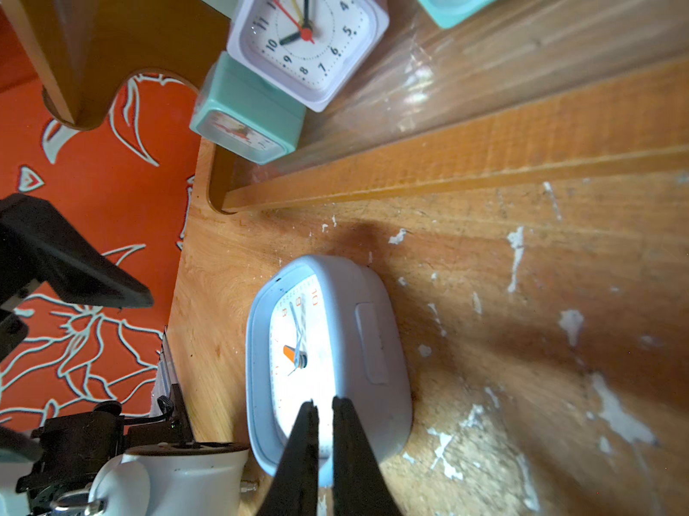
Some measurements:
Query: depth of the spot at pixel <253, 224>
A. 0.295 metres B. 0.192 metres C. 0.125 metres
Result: A.
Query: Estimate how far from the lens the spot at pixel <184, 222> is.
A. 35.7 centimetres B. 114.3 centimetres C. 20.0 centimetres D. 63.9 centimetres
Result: D.
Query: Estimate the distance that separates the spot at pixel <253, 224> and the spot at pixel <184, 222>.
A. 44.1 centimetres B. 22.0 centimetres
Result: A.
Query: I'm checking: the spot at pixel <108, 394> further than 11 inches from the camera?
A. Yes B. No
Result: A.
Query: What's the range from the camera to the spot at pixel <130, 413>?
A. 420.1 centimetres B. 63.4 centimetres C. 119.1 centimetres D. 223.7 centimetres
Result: B.
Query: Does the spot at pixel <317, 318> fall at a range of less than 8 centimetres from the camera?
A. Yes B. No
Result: B.
